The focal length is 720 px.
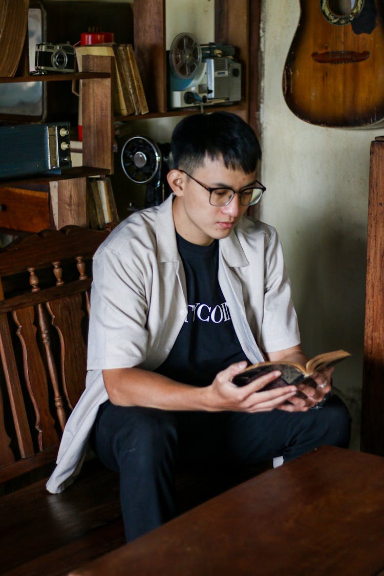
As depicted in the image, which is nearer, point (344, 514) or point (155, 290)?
point (344, 514)

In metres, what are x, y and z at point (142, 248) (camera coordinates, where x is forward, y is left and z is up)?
(1.95, 0.13, 0.11)

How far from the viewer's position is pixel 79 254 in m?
2.29

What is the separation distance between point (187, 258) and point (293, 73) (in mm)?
1134

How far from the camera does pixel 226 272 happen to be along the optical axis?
6.78ft

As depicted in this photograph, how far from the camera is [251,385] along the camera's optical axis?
1.58 meters

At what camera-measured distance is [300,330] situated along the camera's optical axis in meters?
3.24

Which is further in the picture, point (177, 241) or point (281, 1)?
point (281, 1)

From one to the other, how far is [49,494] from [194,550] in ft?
2.72

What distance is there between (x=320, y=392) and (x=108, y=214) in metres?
1.06

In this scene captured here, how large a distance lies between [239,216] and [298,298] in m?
1.36

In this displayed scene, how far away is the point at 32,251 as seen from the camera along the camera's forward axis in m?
2.14

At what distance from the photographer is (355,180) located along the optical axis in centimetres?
288

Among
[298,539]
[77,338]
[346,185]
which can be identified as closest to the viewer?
[298,539]

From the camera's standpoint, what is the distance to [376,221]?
84.4 inches

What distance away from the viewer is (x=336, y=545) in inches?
51.0

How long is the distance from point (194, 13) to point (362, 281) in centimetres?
145

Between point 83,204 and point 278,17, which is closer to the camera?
point 83,204

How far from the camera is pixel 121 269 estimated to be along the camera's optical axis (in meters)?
1.91

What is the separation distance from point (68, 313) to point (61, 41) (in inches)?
65.2

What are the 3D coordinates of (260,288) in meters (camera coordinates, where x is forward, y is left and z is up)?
(2.13, -0.20, 0.00)

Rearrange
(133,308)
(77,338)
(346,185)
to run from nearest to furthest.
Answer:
(133,308) → (77,338) → (346,185)

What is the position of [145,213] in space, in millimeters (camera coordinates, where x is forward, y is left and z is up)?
(2061, 133, 211)
